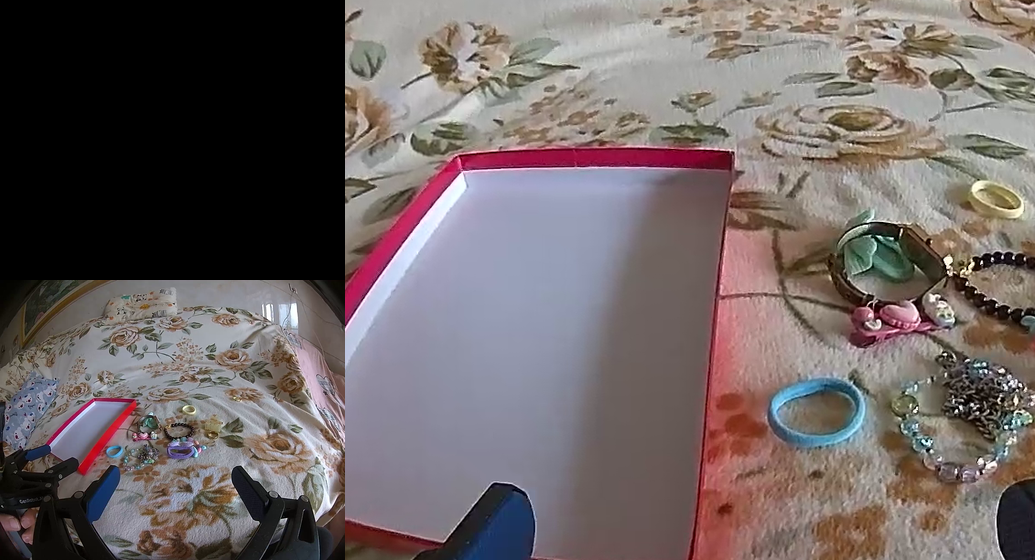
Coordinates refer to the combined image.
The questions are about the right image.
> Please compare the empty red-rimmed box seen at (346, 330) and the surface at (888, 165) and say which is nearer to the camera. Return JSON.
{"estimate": "empty red-rimmed box seen at (346, 330)"}
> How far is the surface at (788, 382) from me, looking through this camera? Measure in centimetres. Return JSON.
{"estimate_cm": 28}
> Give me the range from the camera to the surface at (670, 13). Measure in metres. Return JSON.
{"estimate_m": 0.63}
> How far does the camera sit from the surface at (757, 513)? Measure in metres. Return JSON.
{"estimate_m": 0.22}
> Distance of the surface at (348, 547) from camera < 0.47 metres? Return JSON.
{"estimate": true}
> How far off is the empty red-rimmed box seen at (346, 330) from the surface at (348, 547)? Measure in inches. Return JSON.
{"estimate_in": 5}
